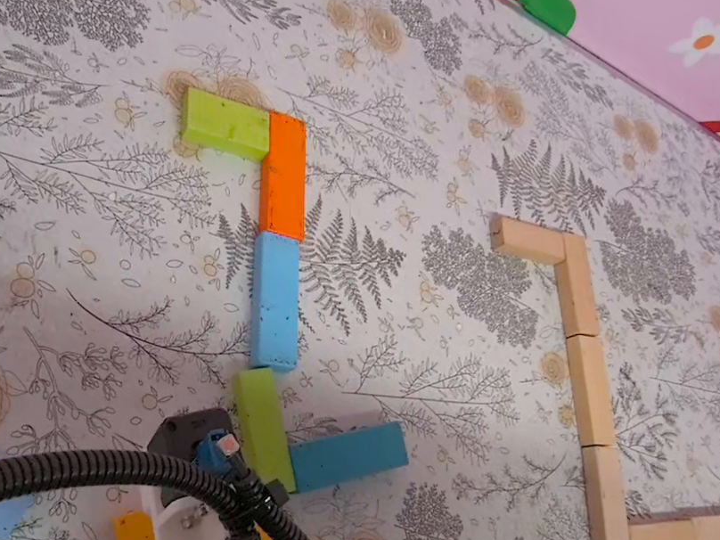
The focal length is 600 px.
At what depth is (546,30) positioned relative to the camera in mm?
685

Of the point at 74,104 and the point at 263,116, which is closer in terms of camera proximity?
the point at 74,104

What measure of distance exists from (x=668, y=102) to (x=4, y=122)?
0.717 metres

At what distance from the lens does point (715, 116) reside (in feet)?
2.683

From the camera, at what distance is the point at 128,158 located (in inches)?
14.69

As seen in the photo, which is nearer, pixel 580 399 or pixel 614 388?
pixel 580 399

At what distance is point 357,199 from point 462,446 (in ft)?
0.625

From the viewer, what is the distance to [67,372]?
30.9 centimetres

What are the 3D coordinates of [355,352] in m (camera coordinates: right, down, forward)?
(-0.006, 0.057, 0.422)

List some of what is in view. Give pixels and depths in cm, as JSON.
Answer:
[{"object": "coloured blocks", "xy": [274, 300], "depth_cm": 38.4}]

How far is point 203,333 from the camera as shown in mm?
363

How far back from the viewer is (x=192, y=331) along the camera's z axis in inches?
14.13

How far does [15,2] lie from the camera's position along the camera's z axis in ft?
1.200

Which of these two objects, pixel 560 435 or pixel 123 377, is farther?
pixel 560 435

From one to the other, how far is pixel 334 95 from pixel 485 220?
161 mm

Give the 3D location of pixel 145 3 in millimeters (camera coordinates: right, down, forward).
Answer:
(-150, -168, 419)

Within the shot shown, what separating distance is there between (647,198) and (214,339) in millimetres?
513

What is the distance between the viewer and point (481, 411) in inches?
18.45
